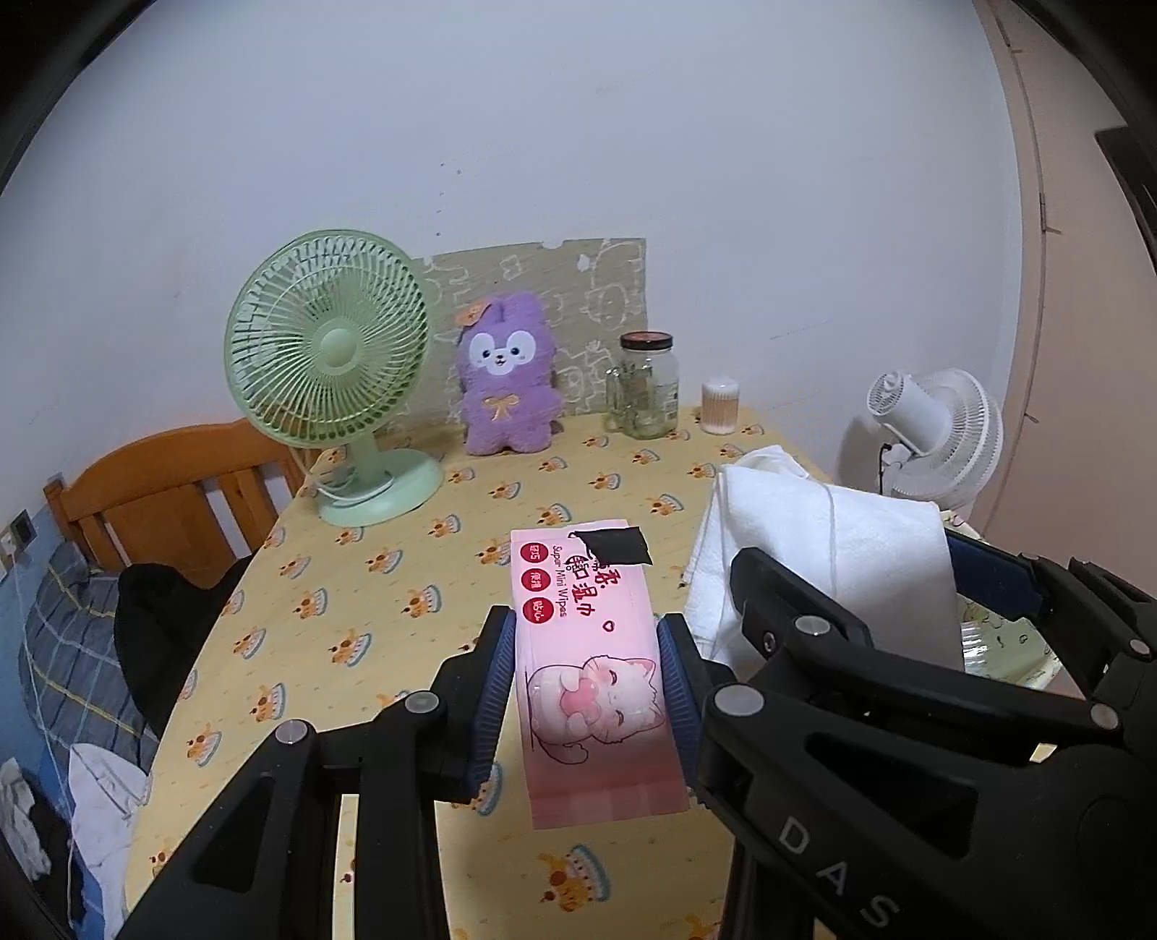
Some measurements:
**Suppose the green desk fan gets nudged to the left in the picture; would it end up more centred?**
no

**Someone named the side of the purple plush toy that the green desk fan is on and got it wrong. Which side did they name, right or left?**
right

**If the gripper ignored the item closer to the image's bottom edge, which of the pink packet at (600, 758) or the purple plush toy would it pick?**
the purple plush toy

